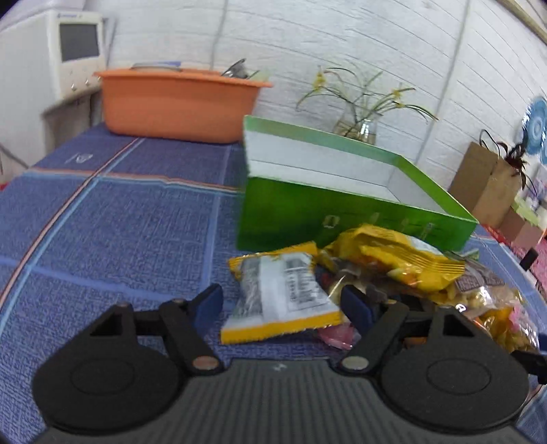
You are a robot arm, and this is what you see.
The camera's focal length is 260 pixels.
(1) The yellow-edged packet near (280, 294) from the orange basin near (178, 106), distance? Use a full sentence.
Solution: Taking depth into account, the yellow-edged packet near (280, 294) and the orange basin near (178, 106) are 0.333 metres apart.
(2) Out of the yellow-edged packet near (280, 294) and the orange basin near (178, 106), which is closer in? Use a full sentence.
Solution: The nearer to the camera, of the yellow-edged packet near (280, 294) and the orange basin near (178, 106), is the yellow-edged packet.
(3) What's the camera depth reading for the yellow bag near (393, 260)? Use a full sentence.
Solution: The camera sees the yellow bag near (393, 260) at a depth of 0.134 metres.
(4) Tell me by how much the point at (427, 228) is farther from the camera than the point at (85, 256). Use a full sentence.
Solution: The difference in camera distance, the point at (427, 228) minus the point at (85, 256), is 0.074 metres.
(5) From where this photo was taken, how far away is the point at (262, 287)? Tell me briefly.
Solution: The point at (262, 287) is at a depth of 0.140 metres.
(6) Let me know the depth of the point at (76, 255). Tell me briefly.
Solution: The depth of the point at (76, 255) is 0.150 metres.
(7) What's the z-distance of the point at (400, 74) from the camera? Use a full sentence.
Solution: In camera coordinates, the point at (400, 74) has a depth of 0.553 metres.
